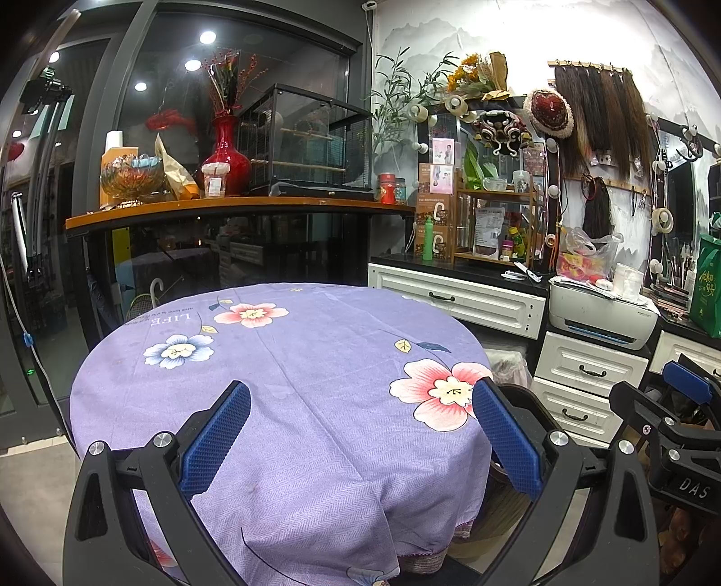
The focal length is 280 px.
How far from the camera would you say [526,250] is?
1.00m

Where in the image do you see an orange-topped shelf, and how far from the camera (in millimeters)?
[235, 210], 807 millimeters

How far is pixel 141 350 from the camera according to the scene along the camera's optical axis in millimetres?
370

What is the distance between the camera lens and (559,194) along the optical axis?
2.878ft

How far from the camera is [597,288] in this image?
607mm

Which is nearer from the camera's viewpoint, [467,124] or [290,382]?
[290,382]

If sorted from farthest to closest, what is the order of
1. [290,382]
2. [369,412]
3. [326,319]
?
[326,319]
[290,382]
[369,412]

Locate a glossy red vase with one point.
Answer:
[225,153]

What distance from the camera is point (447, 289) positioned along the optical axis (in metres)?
1.00

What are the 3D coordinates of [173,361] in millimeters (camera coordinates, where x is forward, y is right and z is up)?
(356, -298, -95)

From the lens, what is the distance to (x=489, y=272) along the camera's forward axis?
96.0 cm

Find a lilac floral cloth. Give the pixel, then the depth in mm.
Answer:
(289,361), 394 mm

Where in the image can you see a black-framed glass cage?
(307, 140)

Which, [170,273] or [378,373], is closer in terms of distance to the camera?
[378,373]

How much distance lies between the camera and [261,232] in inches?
89.12

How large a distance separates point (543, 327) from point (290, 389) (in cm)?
83.4

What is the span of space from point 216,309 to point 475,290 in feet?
2.71

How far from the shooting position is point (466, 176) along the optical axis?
1037mm

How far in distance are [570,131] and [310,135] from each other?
1.31 metres

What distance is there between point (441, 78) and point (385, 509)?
66.15 inches

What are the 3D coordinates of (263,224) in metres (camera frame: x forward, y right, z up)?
(2.268, -0.871, 0.682)
